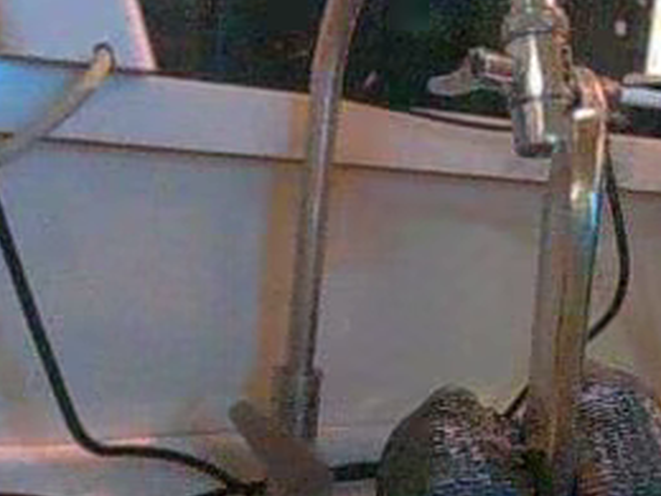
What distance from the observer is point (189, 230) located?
1.857 feet

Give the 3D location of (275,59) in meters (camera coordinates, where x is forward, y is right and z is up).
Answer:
(0.649, -0.032, 0.113)

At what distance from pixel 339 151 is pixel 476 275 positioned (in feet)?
0.455

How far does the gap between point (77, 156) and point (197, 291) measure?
0.313 feet

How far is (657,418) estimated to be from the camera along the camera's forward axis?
8.2 cm

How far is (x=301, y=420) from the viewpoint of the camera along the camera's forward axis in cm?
55.5

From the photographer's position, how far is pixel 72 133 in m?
0.521

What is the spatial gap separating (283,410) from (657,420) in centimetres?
48.3

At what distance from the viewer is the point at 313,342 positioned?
1.828 feet

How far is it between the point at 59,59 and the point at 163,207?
0.321ft

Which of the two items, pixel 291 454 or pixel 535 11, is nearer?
pixel 535 11

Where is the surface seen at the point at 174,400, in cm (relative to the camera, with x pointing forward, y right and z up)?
(57.9, -8.7, -8.7)

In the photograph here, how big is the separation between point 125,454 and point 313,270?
13.5cm

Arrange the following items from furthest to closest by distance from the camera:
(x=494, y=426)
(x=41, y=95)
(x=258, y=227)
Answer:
(x=258, y=227) → (x=41, y=95) → (x=494, y=426)

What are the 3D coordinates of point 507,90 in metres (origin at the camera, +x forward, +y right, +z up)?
(0.383, 0.066, 0.058)

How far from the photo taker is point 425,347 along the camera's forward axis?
650 millimetres

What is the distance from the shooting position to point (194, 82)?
540 mm

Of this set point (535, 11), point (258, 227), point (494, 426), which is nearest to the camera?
point (494, 426)

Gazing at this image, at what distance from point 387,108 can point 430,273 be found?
109 mm

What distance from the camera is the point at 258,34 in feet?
2.117

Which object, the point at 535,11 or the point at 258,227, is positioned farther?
the point at 258,227

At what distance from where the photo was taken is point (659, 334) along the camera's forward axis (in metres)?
0.739
